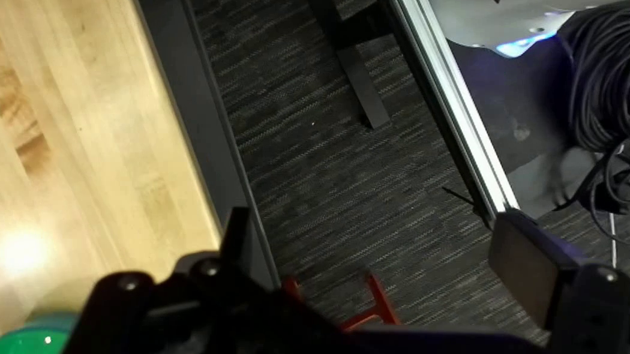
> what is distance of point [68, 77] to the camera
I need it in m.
0.349 m
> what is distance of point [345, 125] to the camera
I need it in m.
1.379 m
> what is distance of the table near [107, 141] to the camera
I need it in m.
0.363 m
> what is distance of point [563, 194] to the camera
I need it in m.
0.558 m
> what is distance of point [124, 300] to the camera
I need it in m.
0.096 m
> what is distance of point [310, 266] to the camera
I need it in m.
1.446 m
